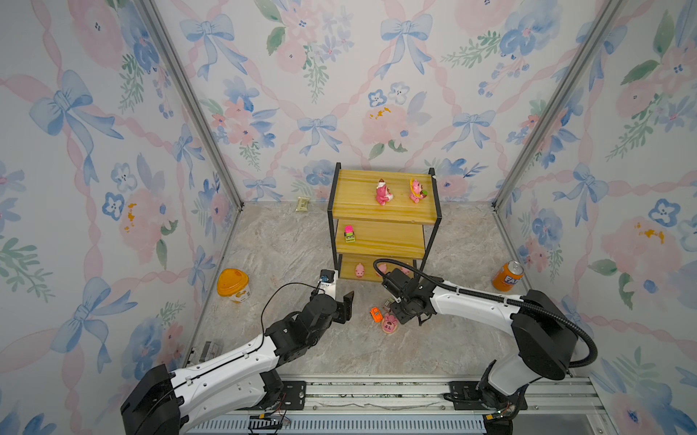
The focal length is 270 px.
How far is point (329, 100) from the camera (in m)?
0.91
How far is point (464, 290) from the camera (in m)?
0.57
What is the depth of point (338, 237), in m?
0.90
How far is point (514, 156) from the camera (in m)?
1.07
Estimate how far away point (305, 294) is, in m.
0.95
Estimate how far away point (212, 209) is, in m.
1.07
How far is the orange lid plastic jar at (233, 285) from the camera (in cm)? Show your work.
Opposite edges: (233, 268), (233, 302)
Actual size ≈ 11.0 cm
Apparent size = 302 - 268 = 34 px
Distance = focal length * actual size / apparent size = 270 * 11.0 / 34 = 87.4 cm
